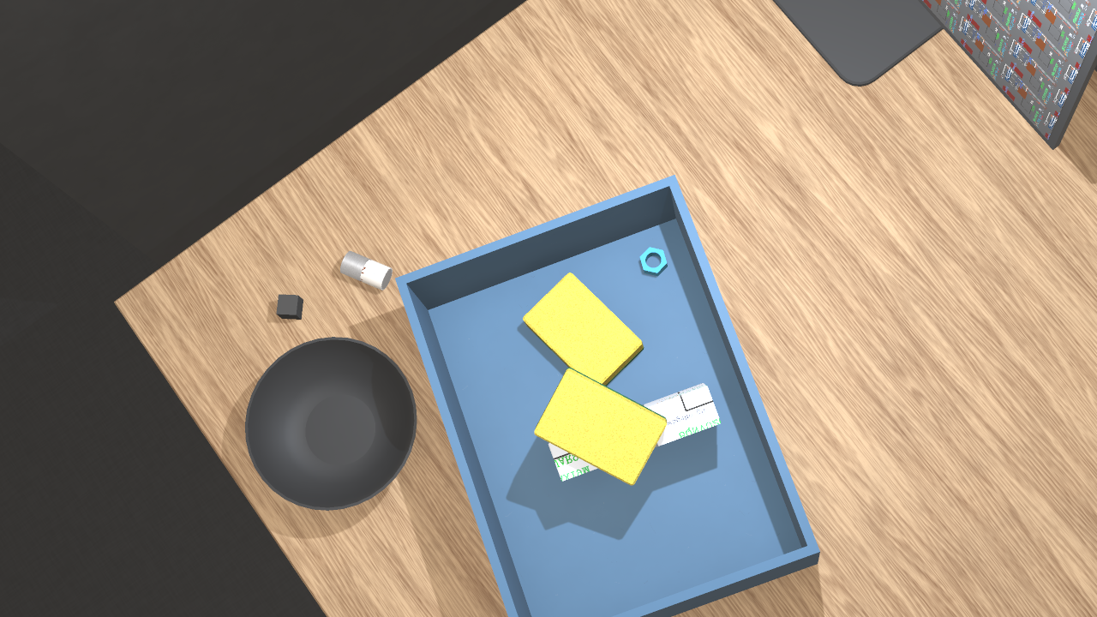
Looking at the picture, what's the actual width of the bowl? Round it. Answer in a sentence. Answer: I'd say 0.2 m.
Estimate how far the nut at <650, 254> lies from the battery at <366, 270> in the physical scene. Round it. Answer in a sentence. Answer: It's about 0.3 m.
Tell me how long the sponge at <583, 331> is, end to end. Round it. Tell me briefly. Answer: Somewhere around 0.1 m.
